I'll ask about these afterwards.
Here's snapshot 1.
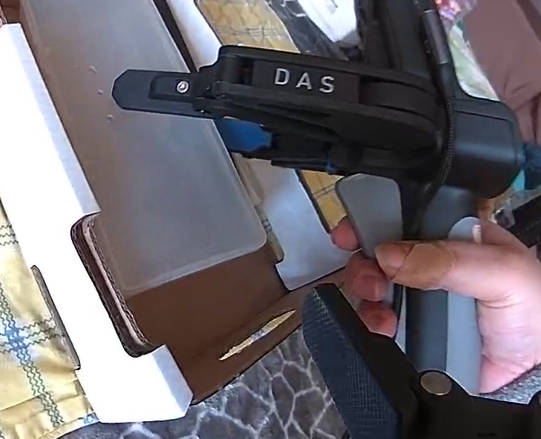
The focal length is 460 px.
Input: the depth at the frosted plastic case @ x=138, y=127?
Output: about 22.1 cm
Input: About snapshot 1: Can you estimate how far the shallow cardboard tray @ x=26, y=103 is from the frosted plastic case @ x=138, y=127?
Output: about 7.6 cm
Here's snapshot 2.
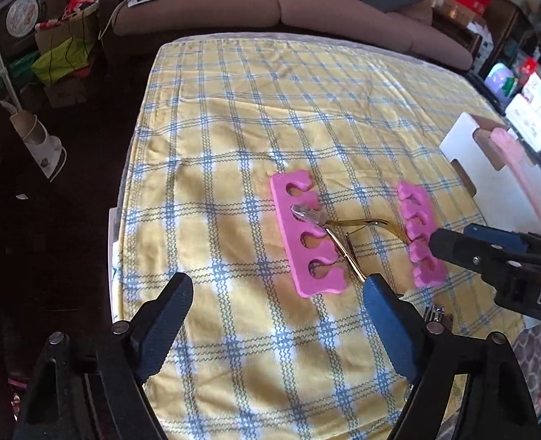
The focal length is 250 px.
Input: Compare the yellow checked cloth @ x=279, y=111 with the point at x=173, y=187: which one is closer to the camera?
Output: the point at x=173, y=187
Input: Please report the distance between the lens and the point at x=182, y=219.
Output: about 15.9 cm
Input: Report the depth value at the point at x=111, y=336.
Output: about 6.4 cm
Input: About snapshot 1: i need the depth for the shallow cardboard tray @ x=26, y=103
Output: about 14.9 cm
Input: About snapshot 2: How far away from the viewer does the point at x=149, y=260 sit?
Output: about 14.4 cm
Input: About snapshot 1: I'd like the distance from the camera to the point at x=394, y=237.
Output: about 18.9 cm
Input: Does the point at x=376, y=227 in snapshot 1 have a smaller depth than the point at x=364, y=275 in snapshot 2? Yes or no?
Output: no
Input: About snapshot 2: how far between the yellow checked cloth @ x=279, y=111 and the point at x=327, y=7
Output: about 84.2 cm
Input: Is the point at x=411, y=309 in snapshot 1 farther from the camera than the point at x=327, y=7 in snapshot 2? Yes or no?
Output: no
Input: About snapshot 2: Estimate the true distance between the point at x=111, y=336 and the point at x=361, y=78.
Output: about 38.2 cm
